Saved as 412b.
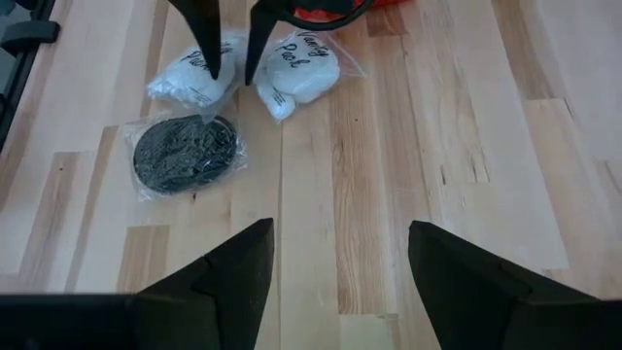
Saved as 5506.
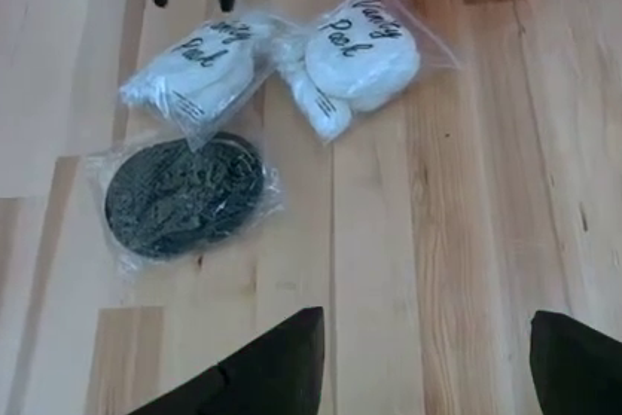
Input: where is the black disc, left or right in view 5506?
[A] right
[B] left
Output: [B] left
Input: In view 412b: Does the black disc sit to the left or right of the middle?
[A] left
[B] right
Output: [A] left
